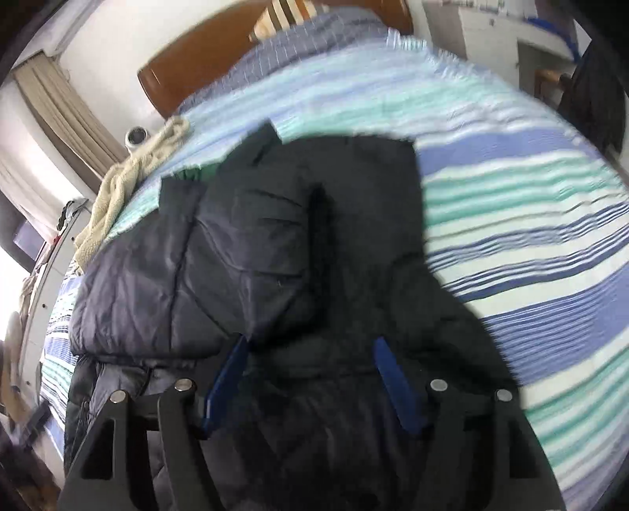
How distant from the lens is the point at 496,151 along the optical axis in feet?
0.580

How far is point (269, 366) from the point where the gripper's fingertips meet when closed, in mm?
31

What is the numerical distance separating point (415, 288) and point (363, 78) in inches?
21.99

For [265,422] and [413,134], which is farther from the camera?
[413,134]

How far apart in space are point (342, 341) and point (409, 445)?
0.068m

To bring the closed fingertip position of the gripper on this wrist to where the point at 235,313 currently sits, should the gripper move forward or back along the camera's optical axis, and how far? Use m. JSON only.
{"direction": "forward", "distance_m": 0.029}

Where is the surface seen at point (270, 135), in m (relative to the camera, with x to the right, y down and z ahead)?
(-0.057, -0.192, 0.298)

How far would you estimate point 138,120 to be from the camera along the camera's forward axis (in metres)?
1.370

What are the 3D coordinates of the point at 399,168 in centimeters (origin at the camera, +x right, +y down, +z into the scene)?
(7.6, -8.8, 18.4)

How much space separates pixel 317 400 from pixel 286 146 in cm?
26.8

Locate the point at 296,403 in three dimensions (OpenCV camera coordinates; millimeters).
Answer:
(-8, 72, 117)

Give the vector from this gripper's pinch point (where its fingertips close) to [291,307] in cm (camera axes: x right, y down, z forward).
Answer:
(-1.2, -1.5, 1.0)

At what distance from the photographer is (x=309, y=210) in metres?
0.177

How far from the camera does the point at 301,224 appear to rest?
0.167 m

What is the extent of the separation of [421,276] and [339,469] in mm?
116

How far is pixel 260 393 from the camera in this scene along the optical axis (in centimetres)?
12.3

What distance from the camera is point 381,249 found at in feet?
0.490

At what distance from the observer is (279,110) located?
1.535ft

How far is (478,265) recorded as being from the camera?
144mm

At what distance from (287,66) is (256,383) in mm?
1213

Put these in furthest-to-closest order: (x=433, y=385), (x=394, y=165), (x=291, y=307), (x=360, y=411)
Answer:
(x=394, y=165) → (x=291, y=307) → (x=360, y=411) → (x=433, y=385)

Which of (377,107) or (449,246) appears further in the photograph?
(377,107)

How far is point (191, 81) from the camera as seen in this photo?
1.097m

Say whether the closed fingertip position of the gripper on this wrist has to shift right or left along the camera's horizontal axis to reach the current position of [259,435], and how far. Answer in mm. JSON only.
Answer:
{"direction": "left", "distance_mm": 29}

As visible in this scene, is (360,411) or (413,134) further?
(413,134)

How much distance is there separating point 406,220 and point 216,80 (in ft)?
5.482

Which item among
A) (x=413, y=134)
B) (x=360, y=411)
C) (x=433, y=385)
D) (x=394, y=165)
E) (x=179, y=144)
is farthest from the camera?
(x=179, y=144)
